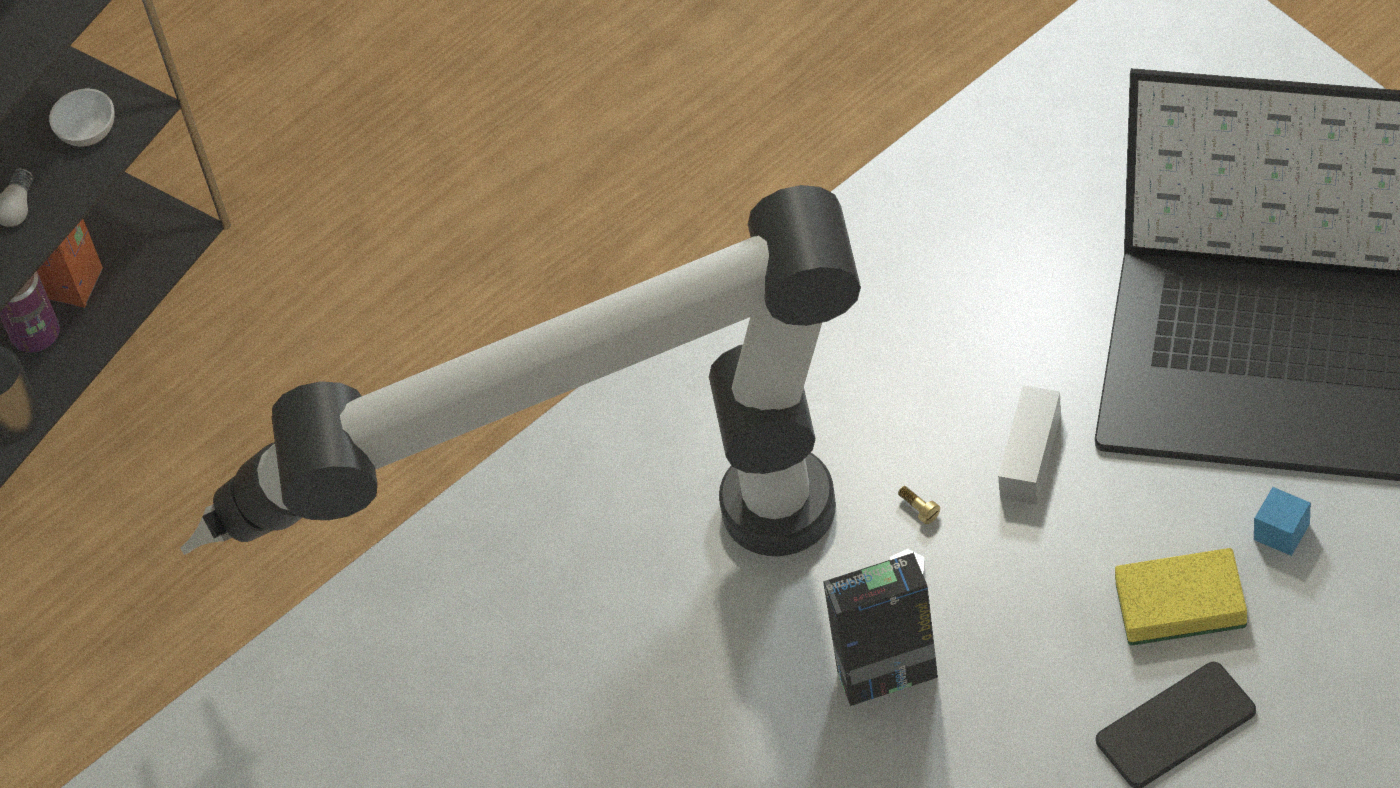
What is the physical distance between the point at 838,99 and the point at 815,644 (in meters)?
1.562

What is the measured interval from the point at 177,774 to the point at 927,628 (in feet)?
2.402

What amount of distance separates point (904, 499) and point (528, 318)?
51.22 inches

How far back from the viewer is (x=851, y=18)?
5200 millimetres

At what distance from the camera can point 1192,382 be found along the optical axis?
12.478 ft

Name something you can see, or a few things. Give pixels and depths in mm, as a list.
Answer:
- sponge (1180,596): 3650 mm
- cube (1282,521): 3672 mm

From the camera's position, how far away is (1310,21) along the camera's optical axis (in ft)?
16.777

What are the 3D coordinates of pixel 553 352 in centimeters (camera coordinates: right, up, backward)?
(-13.0, 3.7, -342.8)

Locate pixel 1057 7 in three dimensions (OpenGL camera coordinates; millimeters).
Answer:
(478, 516, -5173)

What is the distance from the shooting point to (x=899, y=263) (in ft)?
12.911

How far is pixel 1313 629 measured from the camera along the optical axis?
364.9 centimetres

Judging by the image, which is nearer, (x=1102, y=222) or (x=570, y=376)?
(x=570, y=376)

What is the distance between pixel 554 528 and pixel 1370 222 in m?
0.858

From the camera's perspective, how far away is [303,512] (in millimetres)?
3458

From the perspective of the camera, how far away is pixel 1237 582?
11.982ft

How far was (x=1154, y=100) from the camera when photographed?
12.408 feet

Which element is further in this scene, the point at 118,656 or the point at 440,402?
the point at 118,656

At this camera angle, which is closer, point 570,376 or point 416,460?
point 570,376
